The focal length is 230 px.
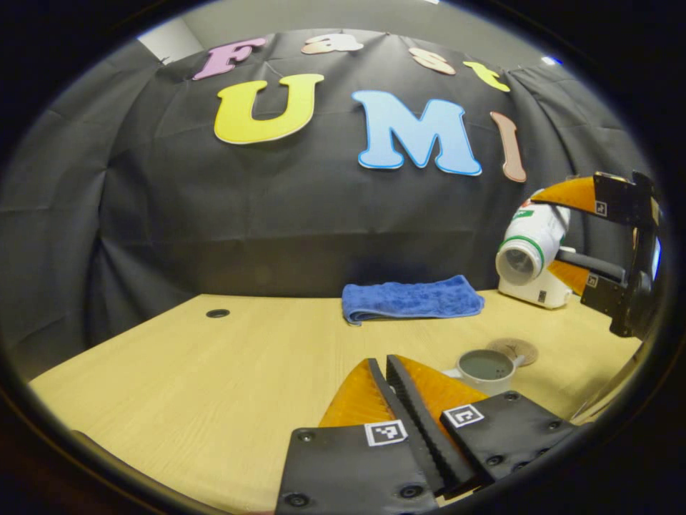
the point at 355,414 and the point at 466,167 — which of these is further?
the point at 466,167

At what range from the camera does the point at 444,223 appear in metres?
0.597

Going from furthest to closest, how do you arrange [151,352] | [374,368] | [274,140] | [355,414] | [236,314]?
[274,140] → [236,314] → [151,352] → [374,368] → [355,414]

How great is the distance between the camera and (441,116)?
0.550 m

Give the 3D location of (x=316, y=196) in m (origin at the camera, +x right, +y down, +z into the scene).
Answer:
(-0.066, -0.182, 0.571)

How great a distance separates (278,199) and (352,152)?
0.826ft

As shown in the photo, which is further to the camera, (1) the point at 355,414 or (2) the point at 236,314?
(2) the point at 236,314

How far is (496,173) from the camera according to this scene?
1.899ft

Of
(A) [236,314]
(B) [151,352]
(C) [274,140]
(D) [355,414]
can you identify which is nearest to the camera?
(D) [355,414]

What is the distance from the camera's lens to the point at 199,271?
0.587 m

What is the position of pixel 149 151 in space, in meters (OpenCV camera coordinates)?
(-0.621, -0.403, 0.455)

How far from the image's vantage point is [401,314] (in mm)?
466

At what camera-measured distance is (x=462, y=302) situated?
480mm

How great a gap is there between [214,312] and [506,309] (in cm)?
73.2

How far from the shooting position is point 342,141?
55.7cm

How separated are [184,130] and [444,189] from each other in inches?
32.88

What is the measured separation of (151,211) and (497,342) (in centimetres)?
94.9

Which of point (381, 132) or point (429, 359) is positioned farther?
point (381, 132)

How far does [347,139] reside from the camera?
55.7 cm

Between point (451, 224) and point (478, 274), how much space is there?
20.6 cm

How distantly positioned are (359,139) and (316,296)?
520 millimetres

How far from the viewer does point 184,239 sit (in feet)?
1.806

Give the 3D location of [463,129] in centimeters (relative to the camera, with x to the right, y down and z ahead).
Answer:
(40.9, -47.7, 55.5)
